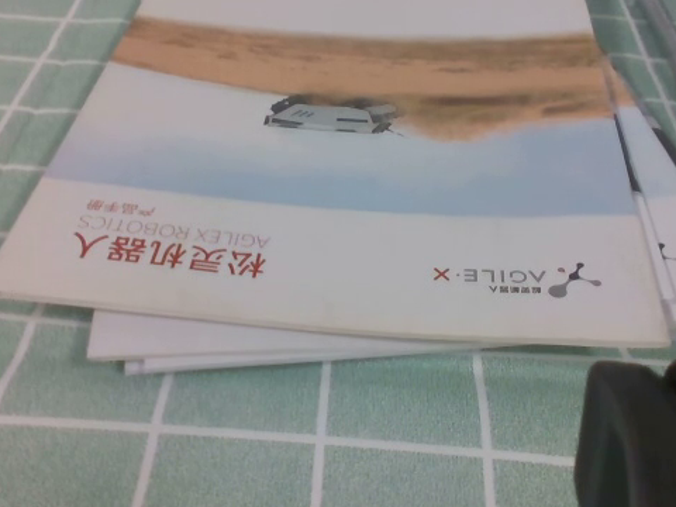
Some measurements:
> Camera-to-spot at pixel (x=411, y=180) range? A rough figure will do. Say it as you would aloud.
Three hundred forty-five millimetres
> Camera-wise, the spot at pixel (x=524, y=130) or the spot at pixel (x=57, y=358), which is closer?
The spot at pixel (x=57, y=358)
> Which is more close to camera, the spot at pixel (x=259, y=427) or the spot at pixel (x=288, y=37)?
The spot at pixel (x=259, y=427)
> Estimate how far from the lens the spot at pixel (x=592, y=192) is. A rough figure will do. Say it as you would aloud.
Three hundred thirty millimetres
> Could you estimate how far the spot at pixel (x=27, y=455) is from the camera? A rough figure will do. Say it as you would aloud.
Two hundred sixty-three millimetres
